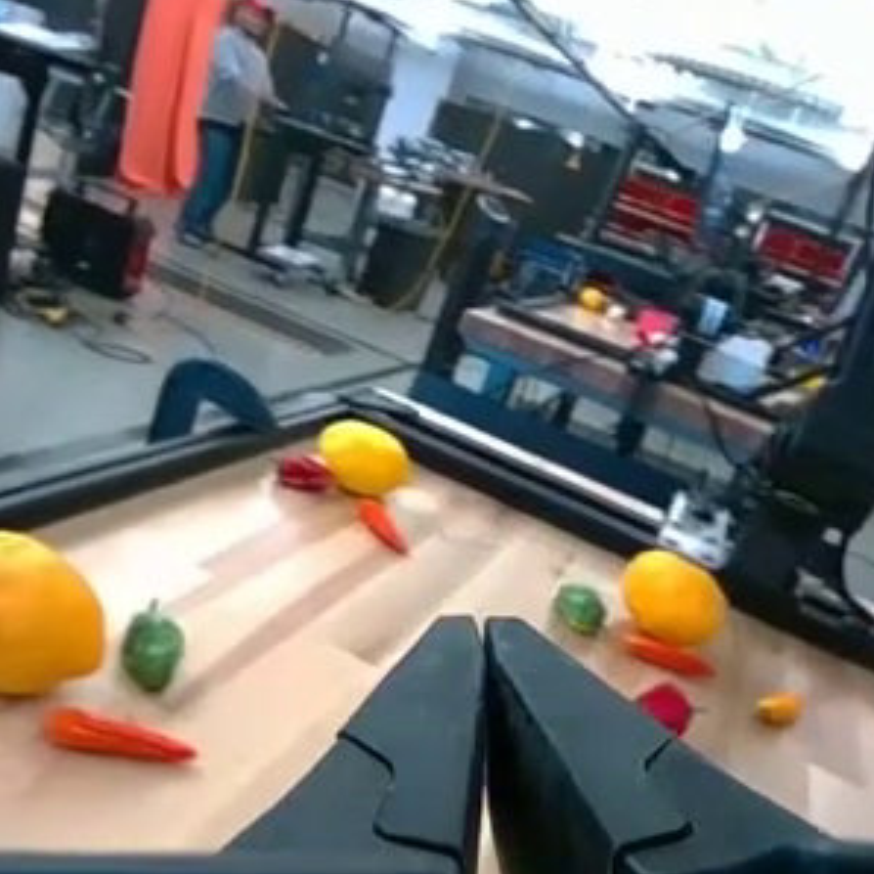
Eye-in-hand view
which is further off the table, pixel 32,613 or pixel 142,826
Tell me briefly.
It's pixel 32,613.
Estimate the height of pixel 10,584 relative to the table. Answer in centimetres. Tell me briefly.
It's 4.8 centimetres up.
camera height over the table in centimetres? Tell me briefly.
It's 24.4 centimetres up.
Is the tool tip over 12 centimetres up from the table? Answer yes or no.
yes
